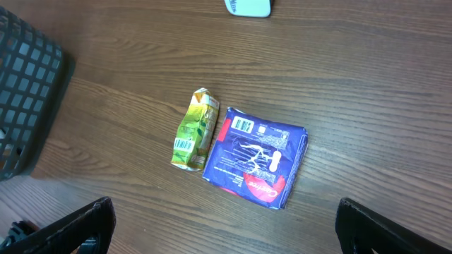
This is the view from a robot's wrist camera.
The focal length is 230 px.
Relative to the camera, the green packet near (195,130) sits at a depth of 38.0 centimeters.
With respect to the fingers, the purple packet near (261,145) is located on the right.
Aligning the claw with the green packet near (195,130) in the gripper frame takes 4.9 centimeters left and 9.3 centimeters down.
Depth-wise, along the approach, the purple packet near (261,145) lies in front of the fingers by 21.6 centimeters.
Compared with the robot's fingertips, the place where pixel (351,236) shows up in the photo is lower.
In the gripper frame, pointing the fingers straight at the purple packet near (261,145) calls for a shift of 5.3 centimeters right and 9.1 centimeters down.
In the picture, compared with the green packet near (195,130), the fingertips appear lower.
